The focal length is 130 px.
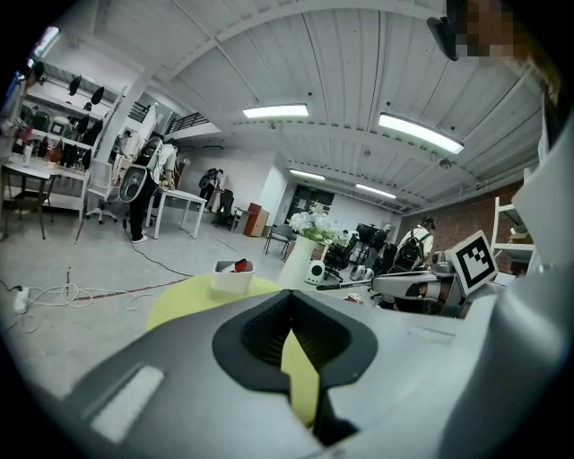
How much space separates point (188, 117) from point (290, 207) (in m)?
5.867

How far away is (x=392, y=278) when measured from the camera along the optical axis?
0.570 ft

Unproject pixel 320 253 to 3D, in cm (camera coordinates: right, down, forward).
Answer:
(59.5, 49.0, 255.8)

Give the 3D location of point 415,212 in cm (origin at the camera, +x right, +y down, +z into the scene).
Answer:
(452.8, -54.1, 384.8)

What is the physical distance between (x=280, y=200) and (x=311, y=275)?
3675 millimetres

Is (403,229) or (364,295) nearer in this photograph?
(364,295)

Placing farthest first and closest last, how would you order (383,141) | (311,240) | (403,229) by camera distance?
1. (403,229)
2. (383,141)
3. (311,240)

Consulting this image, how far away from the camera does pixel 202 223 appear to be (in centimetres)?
340.1

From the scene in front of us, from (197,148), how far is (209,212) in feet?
11.409

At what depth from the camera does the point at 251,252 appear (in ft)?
9.112

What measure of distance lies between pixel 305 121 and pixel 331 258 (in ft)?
9.411

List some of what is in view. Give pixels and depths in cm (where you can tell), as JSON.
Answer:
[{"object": "pen", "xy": [336, 286]}, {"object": "holder", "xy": [231, 277], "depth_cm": 36.6}]

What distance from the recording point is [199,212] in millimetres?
2196

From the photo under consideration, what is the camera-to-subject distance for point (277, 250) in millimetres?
3645

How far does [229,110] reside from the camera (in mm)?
2437

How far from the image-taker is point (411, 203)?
151.09 inches

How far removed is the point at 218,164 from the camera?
4445mm

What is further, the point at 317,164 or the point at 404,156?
the point at 317,164
